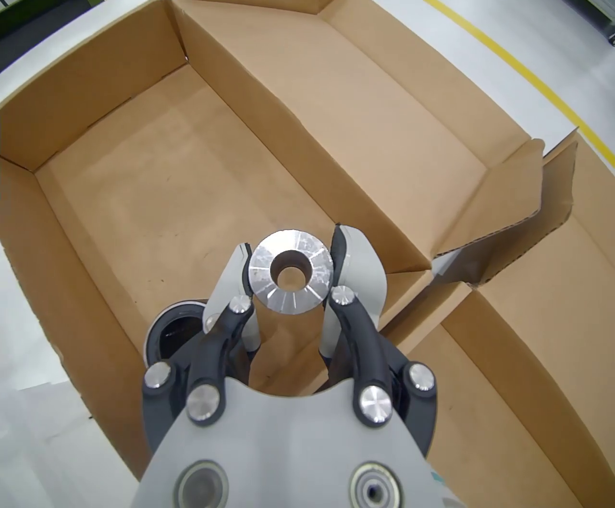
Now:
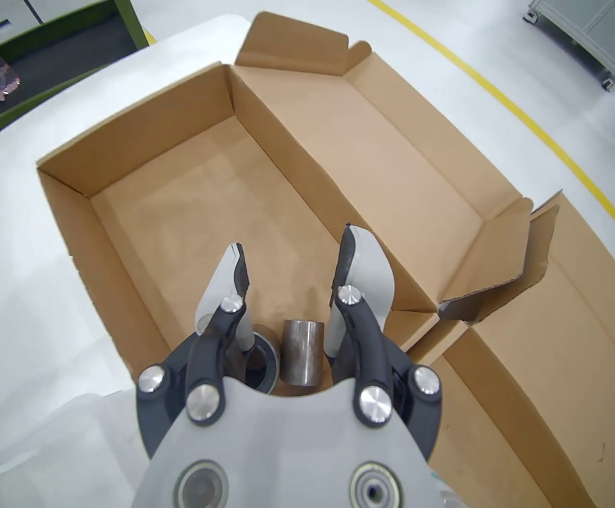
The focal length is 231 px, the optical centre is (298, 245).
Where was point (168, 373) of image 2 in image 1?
on the gripper
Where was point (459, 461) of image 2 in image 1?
[464, 443]
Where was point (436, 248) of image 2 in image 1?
[430, 197]
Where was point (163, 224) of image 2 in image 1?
[112, 194]
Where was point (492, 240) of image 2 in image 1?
[498, 187]
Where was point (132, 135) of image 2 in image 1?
[68, 94]
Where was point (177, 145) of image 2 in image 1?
[125, 104]
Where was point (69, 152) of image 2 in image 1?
[0, 119]
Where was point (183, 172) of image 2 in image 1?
[133, 133]
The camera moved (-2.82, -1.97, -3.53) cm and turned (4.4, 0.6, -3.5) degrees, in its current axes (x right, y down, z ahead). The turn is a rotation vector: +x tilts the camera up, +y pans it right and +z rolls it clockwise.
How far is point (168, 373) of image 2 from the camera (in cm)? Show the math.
In image 1: it moves with the camera, so can't triangulate
Estimated depth ≈ 6.9 cm
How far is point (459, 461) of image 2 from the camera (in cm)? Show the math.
In image 1: (464, 443)
Lens distortion: too large to triangulate
Estimated depth ≈ 19.9 cm
